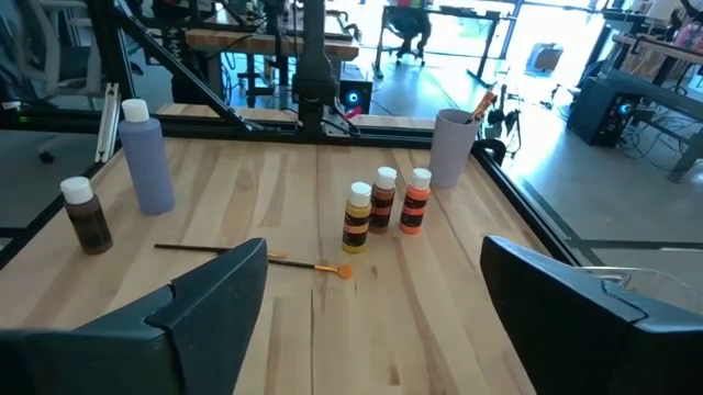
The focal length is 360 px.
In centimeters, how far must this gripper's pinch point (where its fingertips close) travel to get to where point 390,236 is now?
43.1

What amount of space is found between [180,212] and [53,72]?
2.070 meters

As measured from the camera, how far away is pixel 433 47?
4.402m

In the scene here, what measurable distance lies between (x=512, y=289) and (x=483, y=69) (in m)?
4.924

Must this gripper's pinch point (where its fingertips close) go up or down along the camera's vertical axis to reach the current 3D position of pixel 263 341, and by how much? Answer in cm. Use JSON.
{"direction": "down", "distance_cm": 13.6}

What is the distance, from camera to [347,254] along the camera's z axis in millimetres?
494

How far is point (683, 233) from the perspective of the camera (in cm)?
211.6

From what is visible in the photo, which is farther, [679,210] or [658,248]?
[679,210]

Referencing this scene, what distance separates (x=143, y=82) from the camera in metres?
2.519

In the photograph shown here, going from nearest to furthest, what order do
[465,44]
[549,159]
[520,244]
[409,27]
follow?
[520,244] < [549,159] < [409,27] < [465,44]

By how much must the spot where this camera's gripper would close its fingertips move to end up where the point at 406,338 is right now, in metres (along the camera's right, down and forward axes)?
(0.053, 0.141, 0.281)

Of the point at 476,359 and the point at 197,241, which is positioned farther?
the point at 197,241

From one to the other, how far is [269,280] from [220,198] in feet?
0.653

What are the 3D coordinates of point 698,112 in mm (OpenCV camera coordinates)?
(2485, -579, 2514)

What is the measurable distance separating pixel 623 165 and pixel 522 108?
1216mm

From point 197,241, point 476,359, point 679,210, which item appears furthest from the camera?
point 679,210

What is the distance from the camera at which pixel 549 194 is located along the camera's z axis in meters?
2.353

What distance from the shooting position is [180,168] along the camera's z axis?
638mm

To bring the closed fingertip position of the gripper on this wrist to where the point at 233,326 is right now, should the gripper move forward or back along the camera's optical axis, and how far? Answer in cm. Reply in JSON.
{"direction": "back", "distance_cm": 2.8}

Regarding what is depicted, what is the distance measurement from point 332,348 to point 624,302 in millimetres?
343

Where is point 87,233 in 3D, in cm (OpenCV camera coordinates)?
(-31.8, 4.8, 42.8)

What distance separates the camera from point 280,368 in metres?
0.348

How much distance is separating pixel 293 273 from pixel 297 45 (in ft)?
4.483

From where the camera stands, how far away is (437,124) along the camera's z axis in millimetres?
624

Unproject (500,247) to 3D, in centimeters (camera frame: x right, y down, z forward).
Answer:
(4.3, 1.5, 10.2)

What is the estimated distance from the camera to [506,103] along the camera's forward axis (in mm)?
2720
